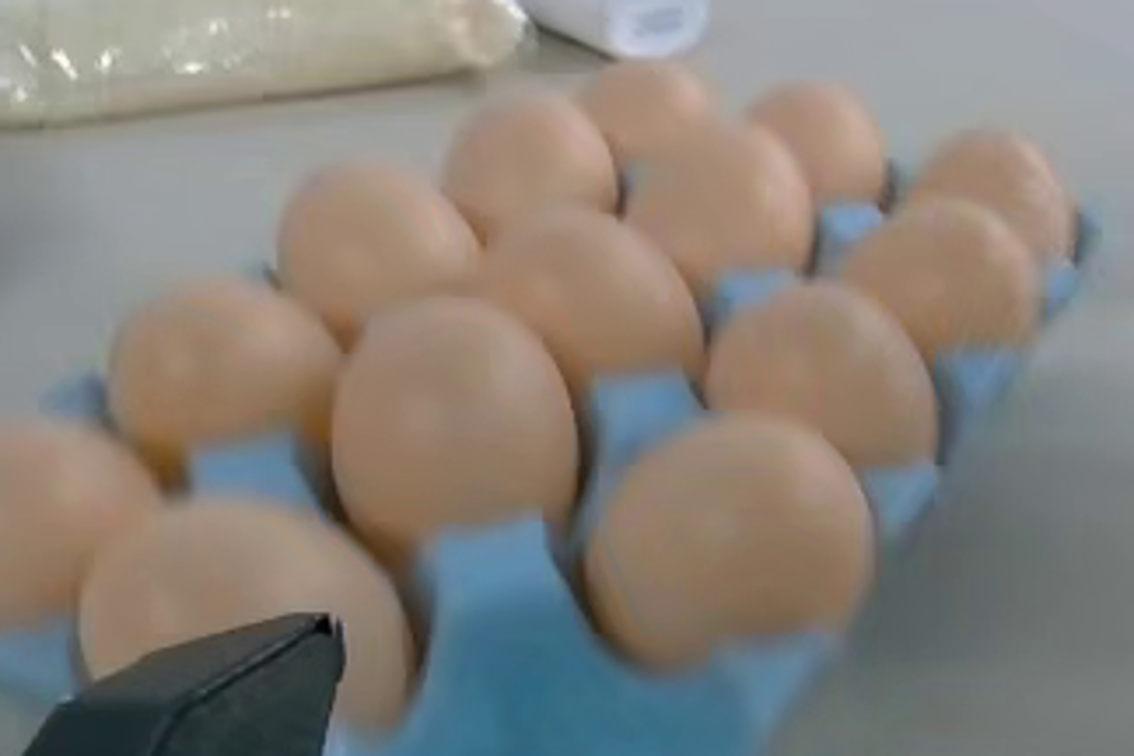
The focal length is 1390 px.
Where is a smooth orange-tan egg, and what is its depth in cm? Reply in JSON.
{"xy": [736, 526], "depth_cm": 19.9}
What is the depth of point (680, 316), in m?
0.250
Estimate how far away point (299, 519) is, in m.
0.196
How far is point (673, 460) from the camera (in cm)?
20.6
